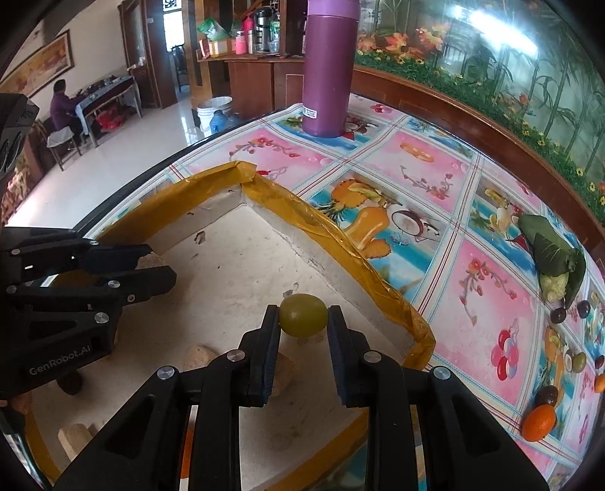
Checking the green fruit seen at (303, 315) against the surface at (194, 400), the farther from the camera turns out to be the green fruit seen at (303, 315).
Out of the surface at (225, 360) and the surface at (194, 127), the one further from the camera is the surface at (194, 127).
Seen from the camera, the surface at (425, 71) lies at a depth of 70 centimeters.
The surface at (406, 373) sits 7 centimeters from the camera.
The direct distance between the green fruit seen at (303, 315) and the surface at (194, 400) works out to 7 centimeters.
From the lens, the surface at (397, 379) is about 6 centimeters away.
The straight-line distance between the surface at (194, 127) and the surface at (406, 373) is 267 centimeters.
